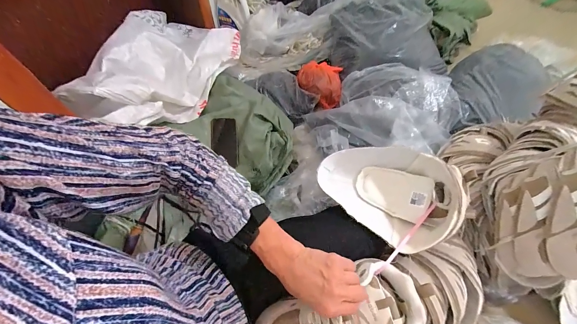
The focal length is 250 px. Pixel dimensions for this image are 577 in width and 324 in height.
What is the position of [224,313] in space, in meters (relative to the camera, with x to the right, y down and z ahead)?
(-0.083, 0.197, 0.330)

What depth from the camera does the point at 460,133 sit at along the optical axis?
0.754 metres

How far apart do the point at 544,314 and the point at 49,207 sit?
1.052 metres

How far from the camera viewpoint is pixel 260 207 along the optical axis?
338mm

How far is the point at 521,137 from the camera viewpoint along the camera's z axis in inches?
24.32

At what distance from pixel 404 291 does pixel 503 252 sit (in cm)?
27.8

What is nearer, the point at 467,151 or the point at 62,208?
the point at 62,208

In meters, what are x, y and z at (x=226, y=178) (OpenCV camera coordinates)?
(-0.081, 0.022, 0.330)

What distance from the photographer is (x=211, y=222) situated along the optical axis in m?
0.342

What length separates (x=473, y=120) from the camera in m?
0.882

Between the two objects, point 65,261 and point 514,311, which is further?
point 514,311

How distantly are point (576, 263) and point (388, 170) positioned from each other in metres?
0.324

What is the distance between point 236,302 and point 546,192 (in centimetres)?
54.3

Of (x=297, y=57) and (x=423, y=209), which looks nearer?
(x=423, y=209)

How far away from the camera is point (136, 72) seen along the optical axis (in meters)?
0.816

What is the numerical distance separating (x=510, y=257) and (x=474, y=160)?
0.272 metres

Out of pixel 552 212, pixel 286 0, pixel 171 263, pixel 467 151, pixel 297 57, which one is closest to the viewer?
pixel 171 263

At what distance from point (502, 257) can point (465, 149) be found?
304mm

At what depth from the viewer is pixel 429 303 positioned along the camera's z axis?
0.431 metres

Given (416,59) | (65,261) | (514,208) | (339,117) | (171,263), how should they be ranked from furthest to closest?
(416,59)
(339,117)
(514,208)
(171,263)
(65,261)

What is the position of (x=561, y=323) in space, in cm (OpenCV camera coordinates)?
(68.8, 40.6, 63.7)

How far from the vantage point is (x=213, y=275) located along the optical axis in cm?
38.0

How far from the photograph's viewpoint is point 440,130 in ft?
2.818
